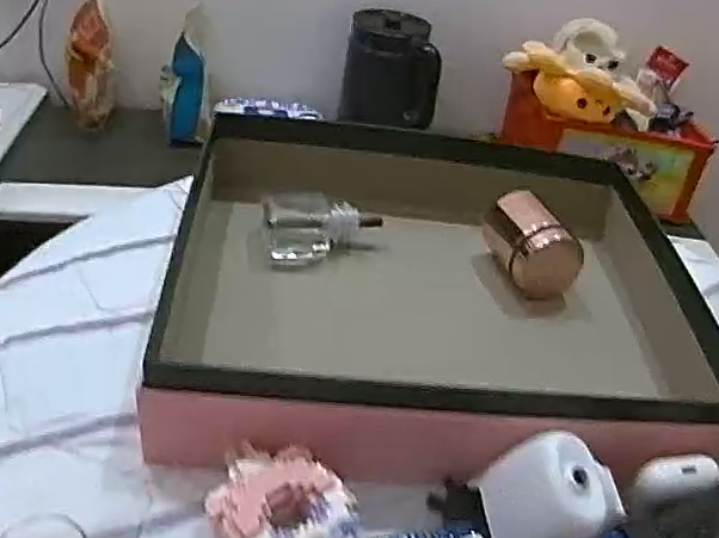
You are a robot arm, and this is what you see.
Q: Adding atmospheric haze in post, where far objects fade toward gray, which of the copper cup or the black jug would fade more toward gray?
A: The black jug.
Q: Is there more horizontal room between the copper cup and the right edge of the photo than between it and the left edge?
A: No.
Q: A puck slides from the copper cup horizontally toward the left border of the image. Will it go over the image's central vertical line?
A: Yes.
Q: After rotating the image 180 degrees, would the copper cup be shown higher than the black jug?
A: Yes.
